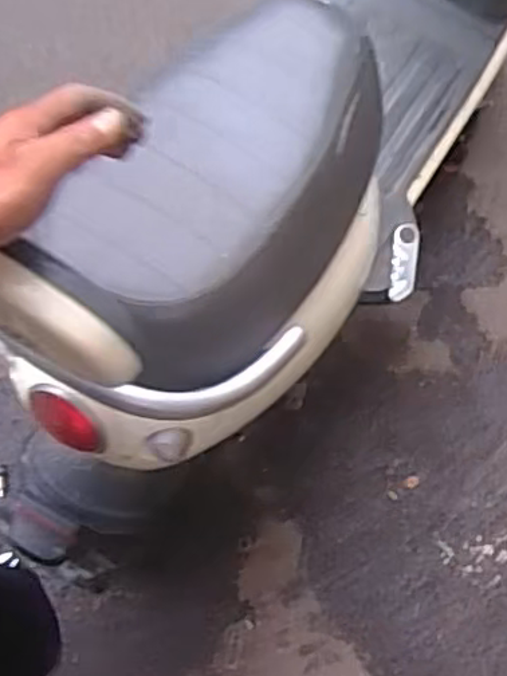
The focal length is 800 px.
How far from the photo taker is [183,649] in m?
1.326

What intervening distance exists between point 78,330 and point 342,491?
94.0 cm

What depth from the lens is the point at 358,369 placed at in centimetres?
153.1

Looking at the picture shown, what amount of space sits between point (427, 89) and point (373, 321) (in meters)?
0.427

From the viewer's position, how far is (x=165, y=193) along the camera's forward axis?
0.801 meters

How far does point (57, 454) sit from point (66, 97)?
0.612 metres

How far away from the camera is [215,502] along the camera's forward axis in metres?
1.407

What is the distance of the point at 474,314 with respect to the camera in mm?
1578

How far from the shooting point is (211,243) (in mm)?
782

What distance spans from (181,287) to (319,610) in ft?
2.665

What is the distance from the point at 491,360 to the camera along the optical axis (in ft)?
5.035

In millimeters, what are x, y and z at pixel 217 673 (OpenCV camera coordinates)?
(-63, 583, 1310)

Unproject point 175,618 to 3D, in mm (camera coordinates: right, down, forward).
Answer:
(-138, 494, 1343)

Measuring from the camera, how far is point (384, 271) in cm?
125.7

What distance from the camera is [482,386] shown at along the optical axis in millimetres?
1511

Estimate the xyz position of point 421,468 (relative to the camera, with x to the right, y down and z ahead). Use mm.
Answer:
(312, 245, 1440)
